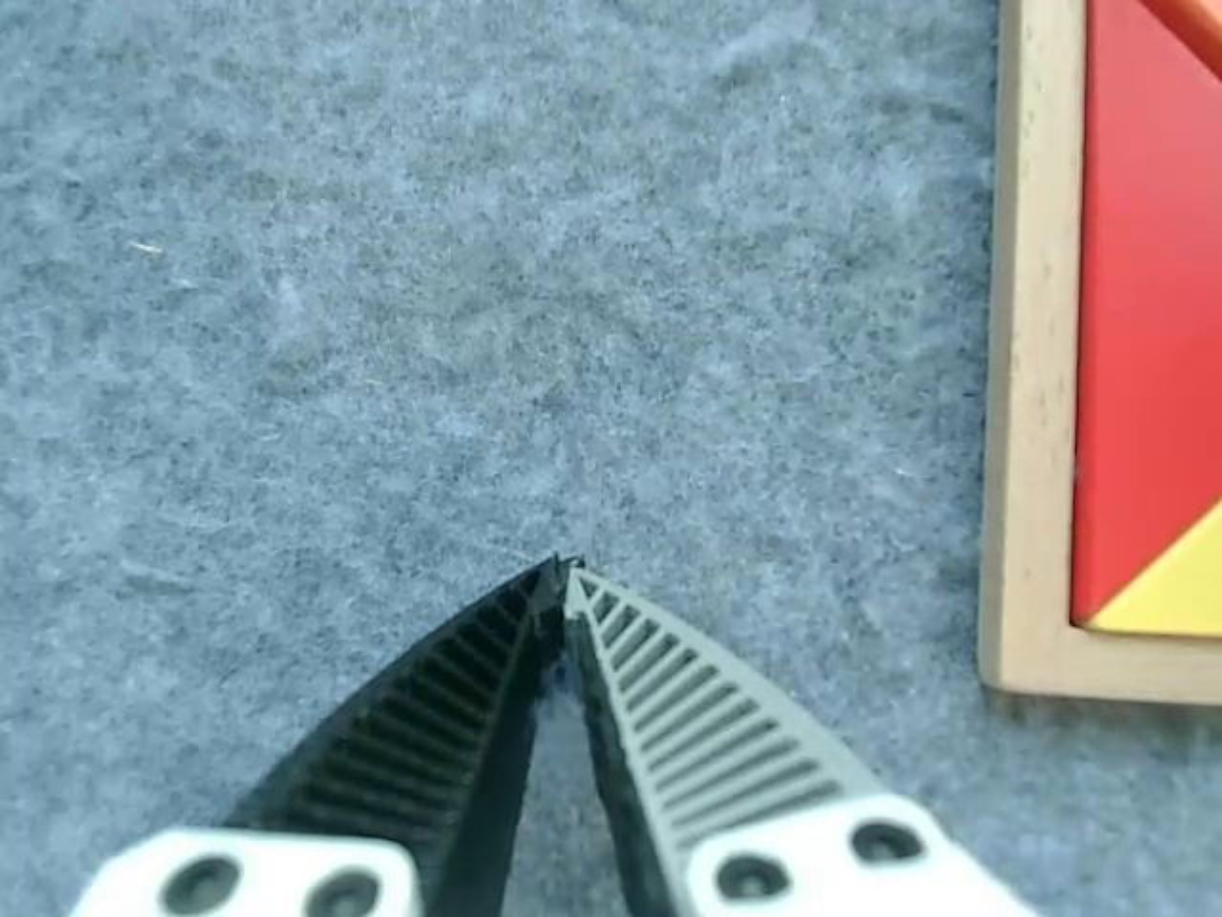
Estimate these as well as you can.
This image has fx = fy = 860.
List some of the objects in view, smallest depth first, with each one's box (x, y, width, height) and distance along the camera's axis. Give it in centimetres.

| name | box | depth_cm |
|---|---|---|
| yellow triangle block | [1086, 502, 136, 134] | 11.9 |
| wooden puzzle tray | [980, 0, 242, 703] | 12.0 |
| red triangle block | [1073, 0, 149, 623] | 12.1 |

